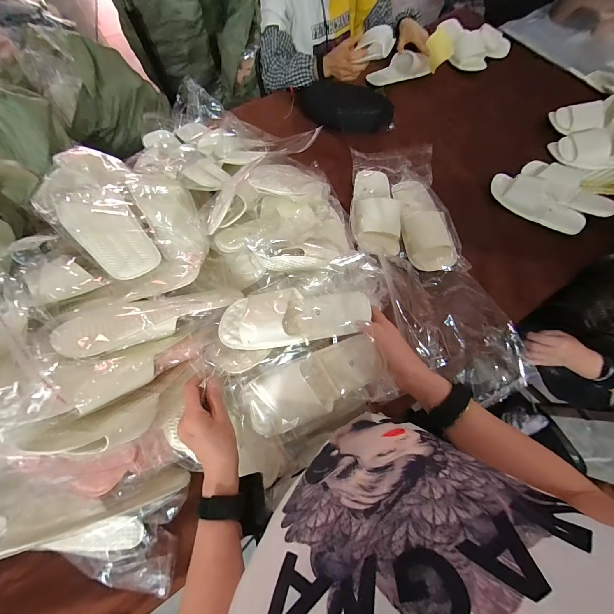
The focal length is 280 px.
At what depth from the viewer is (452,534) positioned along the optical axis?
0.192m

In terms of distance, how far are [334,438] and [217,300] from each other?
0.285 meters

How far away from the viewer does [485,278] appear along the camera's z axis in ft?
2.195

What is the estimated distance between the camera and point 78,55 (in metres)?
1.194

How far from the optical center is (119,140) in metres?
1.377

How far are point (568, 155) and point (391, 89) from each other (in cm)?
57.7

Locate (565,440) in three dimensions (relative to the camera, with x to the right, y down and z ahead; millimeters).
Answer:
(785, 407, 841)

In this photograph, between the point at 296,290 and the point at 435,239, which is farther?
the point at 435,239

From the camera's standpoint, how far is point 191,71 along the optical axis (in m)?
1.832

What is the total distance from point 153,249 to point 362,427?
1.528ft

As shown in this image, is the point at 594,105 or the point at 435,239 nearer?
the point at 435,239

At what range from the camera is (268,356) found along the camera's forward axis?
41.9cm

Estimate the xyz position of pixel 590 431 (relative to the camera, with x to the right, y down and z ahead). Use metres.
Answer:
(1.236, 0.542, 1.207)

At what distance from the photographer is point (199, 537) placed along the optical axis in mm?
329

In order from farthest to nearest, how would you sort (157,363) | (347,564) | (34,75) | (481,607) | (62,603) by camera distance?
(34,75) > (62,603) > (157,363) > (347,564) > (481,607)

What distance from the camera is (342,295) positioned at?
42.2 cm

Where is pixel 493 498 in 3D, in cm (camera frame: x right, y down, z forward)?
(13.7, 14.1, 20.4)

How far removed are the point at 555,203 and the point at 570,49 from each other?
948mm

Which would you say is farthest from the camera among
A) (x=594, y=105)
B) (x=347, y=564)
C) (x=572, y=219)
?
(x=594, y=105)

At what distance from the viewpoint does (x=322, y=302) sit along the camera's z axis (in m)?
0.431

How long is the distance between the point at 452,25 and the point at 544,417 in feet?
4.203

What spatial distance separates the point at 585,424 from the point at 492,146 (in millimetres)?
1252

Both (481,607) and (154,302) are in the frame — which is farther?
(154,302)
